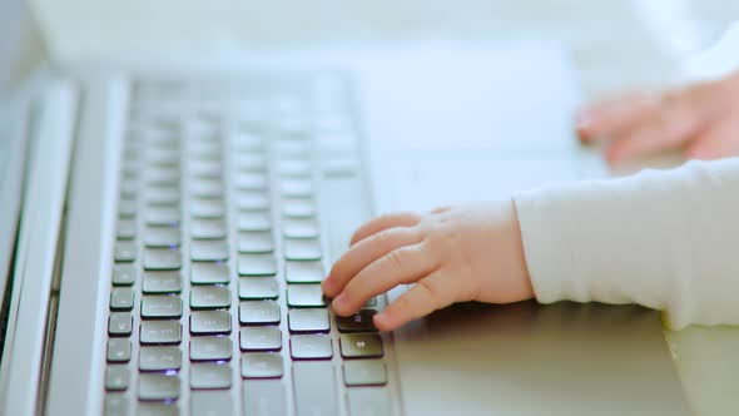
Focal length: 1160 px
is the camera less than 0.22 m away from the key cap at (311, 347)
Write 1 for yes and 0 for no. -> 0
Tell me: the spot at (78, 88) or the spot at (449, 287), which is nearer the camera? Answer in a sentence. -> In the comparison between the spot at (78, 88) and the spot at (449, 287), the closer to the camera is the spot at (449, 287).
Looking at this photo, what's the depth of the spot at (222, 87)? Answer in a sentence. -> Seen from the camera, the spot at (222, 87) lies at a depth of 0.542 m.
Next, the distance between the key cap at (311, 347) and the spot at (527, 337). Answer in a sentence. -> The distance of the key cap at (311, 347) from the spot at (527, 337) is about 0.080 m.
Is the spot at (527, 337) more distant from the camera than 0.2 m? Write 1 for yes and 0 for no. -> 1
How far is the spot at (449, 287) from the spot at (222, 87)? Answer in a sentence. -> The estimated distance from the spot at (222, 87) to the spot at (449, 287) is 0.171 m.
